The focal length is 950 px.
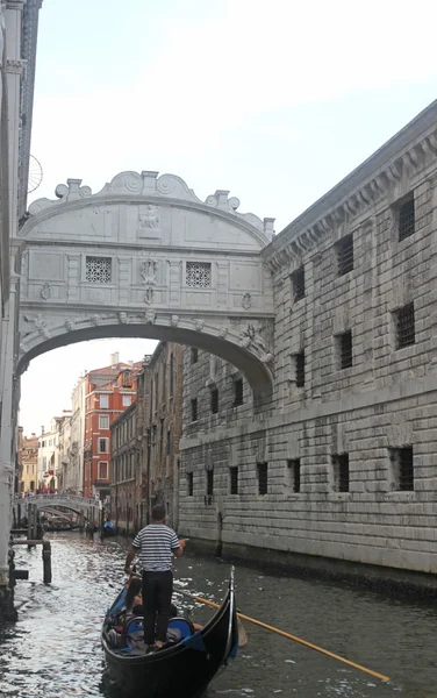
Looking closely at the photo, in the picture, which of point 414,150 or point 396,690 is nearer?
point 396,690

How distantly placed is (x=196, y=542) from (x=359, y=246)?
545 inches

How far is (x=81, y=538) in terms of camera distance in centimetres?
5122

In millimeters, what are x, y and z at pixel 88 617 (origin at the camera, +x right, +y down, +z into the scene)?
(-1907, 3942, 14031)

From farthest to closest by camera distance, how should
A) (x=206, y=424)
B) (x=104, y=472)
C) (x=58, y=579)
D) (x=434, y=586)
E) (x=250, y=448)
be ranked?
(x=104, y=472) → (x=206, y=424) → (x=250, y=448) → (x=58, y=579) → (x=434, y=586)

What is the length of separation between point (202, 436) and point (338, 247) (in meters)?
11.4

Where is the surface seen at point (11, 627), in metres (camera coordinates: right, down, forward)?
(-2.78, 3.73, 12.79)

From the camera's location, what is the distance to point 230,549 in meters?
26.6

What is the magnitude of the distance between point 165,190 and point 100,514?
38868 millimetres

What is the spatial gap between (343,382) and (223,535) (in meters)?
9.16

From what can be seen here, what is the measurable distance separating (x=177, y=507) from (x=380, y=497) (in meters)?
18.2

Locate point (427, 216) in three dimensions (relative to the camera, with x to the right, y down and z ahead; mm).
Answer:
(3695, -2336, 16891)

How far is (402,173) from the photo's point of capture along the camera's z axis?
17.7 metres

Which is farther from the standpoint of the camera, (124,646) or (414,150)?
(414,150)

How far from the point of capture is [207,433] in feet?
98.0

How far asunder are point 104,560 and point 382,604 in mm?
15491

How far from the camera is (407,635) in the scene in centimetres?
1178

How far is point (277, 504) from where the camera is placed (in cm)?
2323

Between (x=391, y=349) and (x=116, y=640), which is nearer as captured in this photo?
(x=116, y=640)

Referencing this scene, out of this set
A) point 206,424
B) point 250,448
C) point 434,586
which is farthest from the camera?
point 206,424

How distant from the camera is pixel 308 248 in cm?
2200

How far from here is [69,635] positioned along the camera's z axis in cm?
1206

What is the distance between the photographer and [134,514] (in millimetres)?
51062
